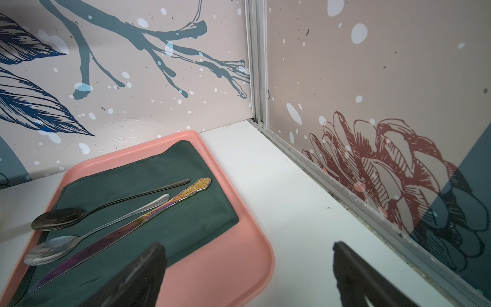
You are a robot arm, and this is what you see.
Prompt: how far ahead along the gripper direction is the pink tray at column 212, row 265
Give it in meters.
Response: 0.061 m forward.

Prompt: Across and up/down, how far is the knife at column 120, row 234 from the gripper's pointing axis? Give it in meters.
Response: Go 0.174 m to the left and 0.111 m down.

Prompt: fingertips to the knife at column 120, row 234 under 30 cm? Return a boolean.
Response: true

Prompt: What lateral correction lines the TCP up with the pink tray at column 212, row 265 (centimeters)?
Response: Best guess: 4.0 cm to the left.

